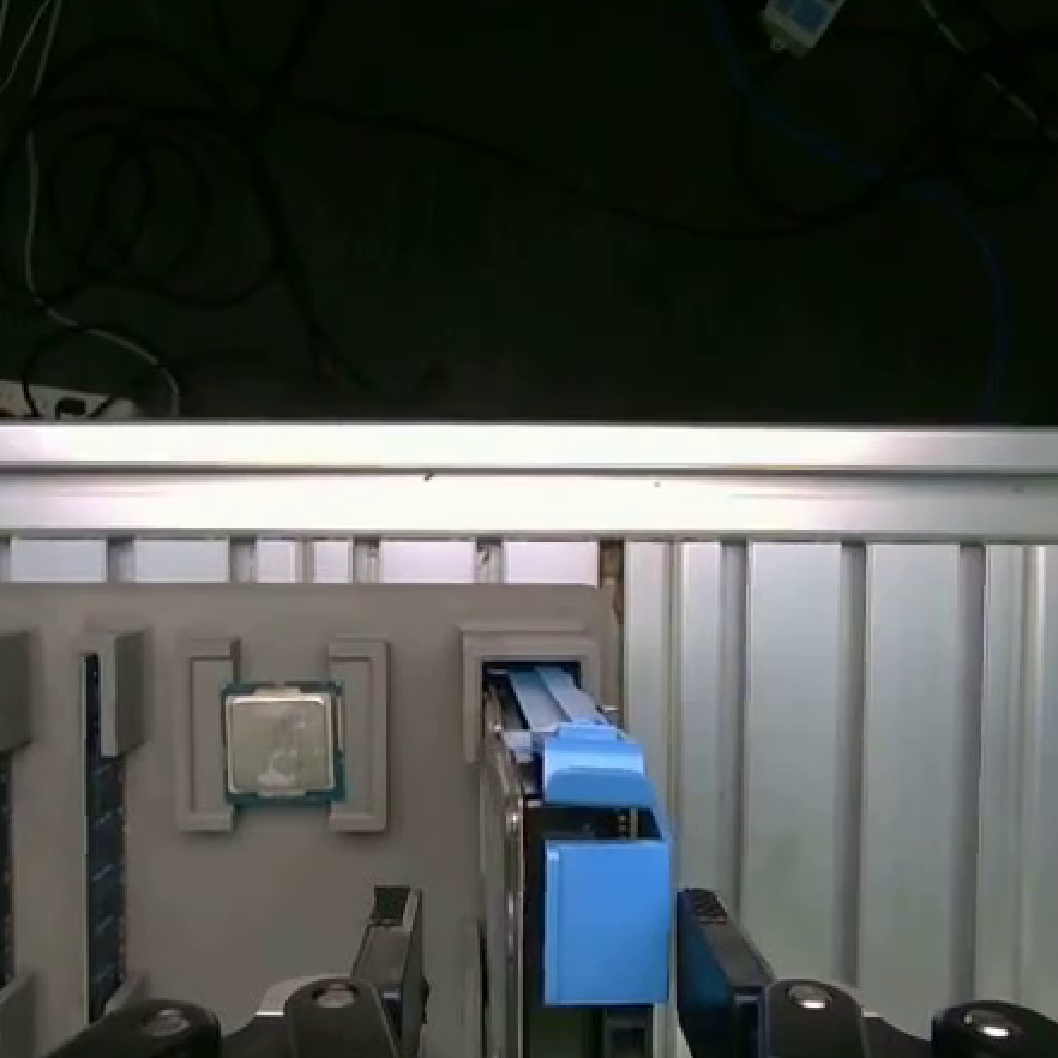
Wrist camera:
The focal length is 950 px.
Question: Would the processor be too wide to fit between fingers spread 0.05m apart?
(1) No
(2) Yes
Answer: 1

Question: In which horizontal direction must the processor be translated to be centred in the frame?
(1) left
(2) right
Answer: 2

